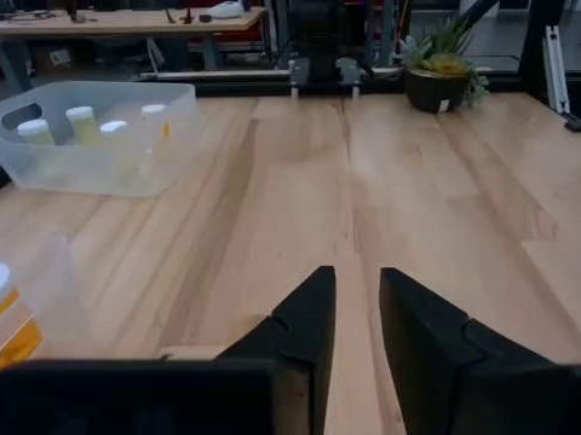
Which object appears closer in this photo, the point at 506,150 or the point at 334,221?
the point at 334,221

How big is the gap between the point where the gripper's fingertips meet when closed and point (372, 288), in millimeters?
191

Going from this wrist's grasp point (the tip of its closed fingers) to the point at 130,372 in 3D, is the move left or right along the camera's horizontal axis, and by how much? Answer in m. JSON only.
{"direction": "left", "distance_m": 0.035}

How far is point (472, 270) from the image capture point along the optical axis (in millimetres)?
299

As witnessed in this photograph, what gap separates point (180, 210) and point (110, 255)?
7.9cm

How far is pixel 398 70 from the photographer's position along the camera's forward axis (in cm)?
70.7

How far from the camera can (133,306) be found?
0.958 ft

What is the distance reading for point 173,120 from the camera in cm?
43.8

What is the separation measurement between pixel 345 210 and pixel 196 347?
0.192 m

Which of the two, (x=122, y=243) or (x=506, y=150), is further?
(x=506, y=150)

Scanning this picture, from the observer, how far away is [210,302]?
290 millimetres

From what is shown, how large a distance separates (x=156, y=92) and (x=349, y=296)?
369 mm

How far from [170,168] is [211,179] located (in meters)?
0.045

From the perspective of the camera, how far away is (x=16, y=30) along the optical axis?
86.83 inches

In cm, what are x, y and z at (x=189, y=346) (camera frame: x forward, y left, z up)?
(25.9, 6.5, -8.4)

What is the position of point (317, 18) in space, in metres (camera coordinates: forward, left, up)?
(0.624, -0.044, 0.317)

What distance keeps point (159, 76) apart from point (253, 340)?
0.811m

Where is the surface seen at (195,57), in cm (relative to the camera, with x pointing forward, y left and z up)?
(278.3, 64.8, 110.6)

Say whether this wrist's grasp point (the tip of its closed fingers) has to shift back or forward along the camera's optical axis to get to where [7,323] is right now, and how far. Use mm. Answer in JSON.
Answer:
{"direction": "forward", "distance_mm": 100}

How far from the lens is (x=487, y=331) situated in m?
0.065

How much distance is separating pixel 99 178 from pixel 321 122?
30.6 centimetres

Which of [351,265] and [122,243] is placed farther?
[122,243]

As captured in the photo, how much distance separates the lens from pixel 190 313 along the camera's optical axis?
0.282 metres

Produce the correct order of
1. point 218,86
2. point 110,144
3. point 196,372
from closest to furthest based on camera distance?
point 196,372
point 110,144
point 218,86

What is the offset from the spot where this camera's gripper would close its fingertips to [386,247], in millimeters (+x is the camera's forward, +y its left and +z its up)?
(223, -62, -5)

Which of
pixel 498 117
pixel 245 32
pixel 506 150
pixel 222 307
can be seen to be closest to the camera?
pixel 222 307

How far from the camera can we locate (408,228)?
0.350 meters
